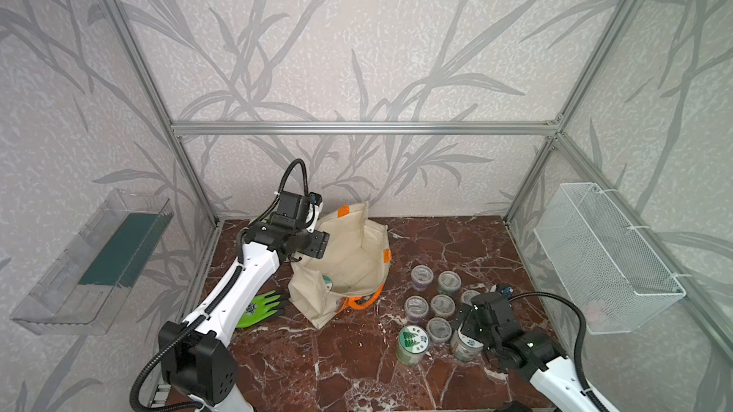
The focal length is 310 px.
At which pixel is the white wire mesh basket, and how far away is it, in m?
(624, 291), 0.621 m
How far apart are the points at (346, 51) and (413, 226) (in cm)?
64.5
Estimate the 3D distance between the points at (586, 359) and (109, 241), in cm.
129.1
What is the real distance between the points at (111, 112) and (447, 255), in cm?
106.0
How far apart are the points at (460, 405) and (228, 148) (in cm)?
103.1
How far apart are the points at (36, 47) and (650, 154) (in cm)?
126.8
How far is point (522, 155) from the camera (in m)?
1.069
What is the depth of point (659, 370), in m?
0.680
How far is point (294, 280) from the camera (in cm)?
87.0
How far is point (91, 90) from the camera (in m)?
0.693
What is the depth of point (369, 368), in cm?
86.6
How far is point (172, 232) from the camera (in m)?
1.015
